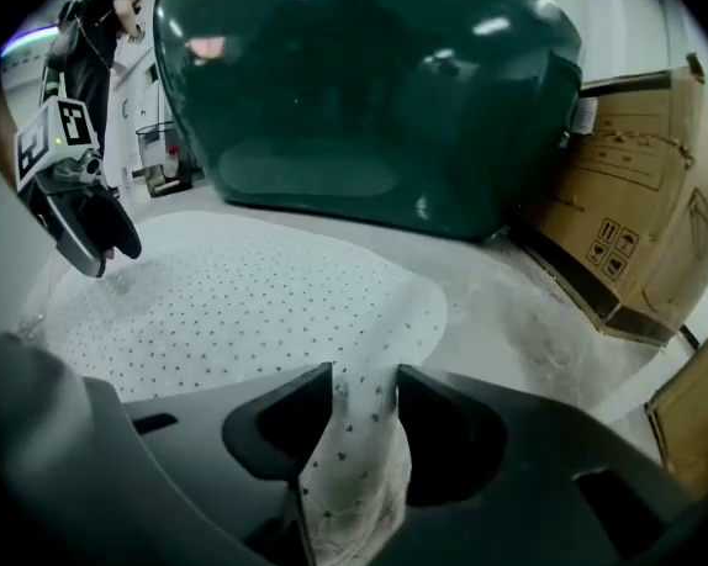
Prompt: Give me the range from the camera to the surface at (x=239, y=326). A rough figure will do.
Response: 5 in

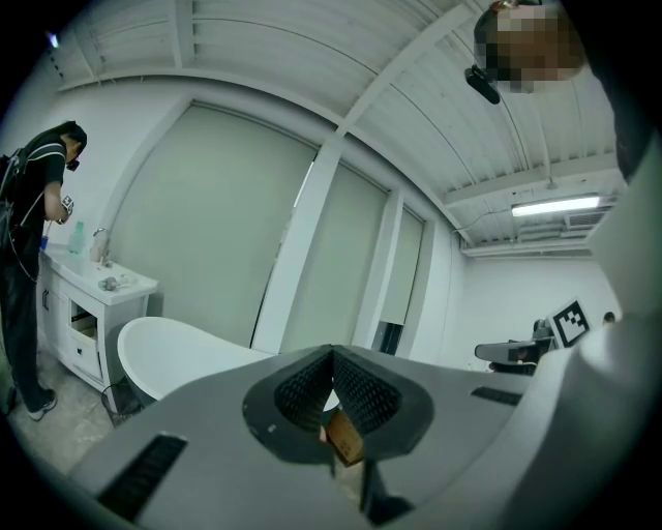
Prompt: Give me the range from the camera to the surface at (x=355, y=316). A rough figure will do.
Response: 64 in

